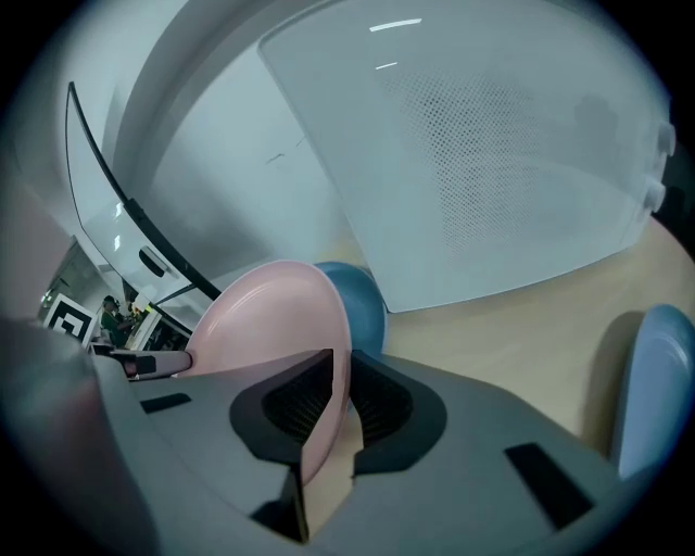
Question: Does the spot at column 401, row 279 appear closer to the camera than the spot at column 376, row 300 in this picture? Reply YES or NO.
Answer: YES

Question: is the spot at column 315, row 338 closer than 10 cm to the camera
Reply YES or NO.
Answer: NO

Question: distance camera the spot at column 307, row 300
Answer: 15.6 cm

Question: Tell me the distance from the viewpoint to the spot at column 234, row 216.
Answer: 59.1 cm

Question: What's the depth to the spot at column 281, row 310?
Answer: 16.6 cm

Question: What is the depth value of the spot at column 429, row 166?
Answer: 7.6 cm

